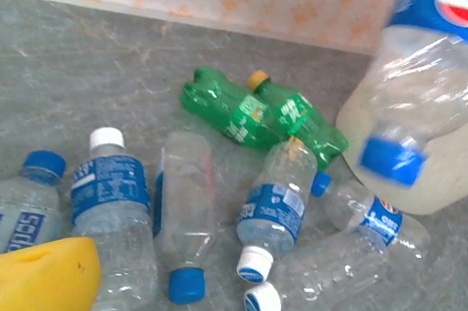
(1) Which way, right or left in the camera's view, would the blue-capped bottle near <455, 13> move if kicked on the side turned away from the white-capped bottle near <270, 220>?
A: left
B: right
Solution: A
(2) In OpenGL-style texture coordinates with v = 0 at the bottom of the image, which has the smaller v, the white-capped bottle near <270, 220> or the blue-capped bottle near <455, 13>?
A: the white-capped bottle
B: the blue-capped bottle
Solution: A
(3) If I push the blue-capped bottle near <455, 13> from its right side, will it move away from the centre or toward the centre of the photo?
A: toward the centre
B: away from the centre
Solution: A
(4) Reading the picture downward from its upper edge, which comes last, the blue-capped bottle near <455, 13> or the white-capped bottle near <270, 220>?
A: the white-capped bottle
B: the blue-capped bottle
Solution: A
